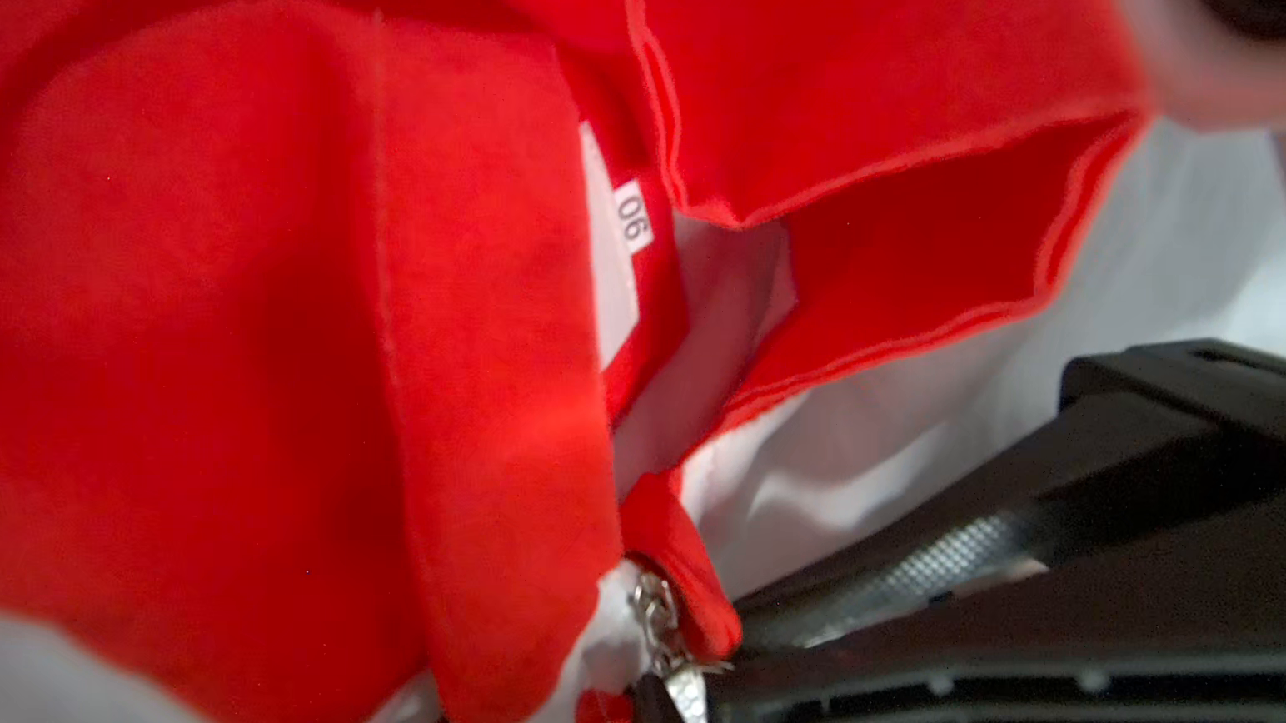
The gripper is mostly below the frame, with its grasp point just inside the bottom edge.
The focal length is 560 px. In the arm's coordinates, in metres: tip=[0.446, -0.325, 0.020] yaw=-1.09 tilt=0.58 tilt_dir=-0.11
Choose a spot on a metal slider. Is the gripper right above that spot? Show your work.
Metal slider: pixel (655, 620)
Going straight down, the gripper lands at: (574, 707)
Gap right in the image: about 0.010 m
Gap up in the image: about 0.015 m
Image right, in the arm's axes = (cos(yaw), sin(yaw)) = (cos(-1.09), sin(-1.09)) = (0.462, -0.887)
Image up, in the arm's axes = (-sin(yaw), cos(yaw)) = (0.887, 0.462)
Move = gap right * image right + gap up * image up = 0.010 * (0.462, -0.887) + 0.015 * (0.887, 0.462) = (0.018, -0.002) m
Target = tip + move = (0.446, -0.325) + (0.018, -0.002) = (0.464, -0.327) m
Length of the move = sqrt(0.018^2 + (-0.002)^2) = 0.018 m
Lined up (within 0.02 m)? 0.018 < 0.02, so yes
